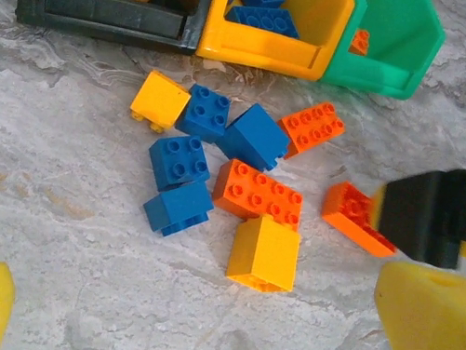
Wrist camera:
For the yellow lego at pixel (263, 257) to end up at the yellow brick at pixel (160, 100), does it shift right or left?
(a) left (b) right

a

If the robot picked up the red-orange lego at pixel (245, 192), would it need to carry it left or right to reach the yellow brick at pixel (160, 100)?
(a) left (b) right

a

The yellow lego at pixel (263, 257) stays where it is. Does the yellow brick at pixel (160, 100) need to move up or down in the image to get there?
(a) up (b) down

b

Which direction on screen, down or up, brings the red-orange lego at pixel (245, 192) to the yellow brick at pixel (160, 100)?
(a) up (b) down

a

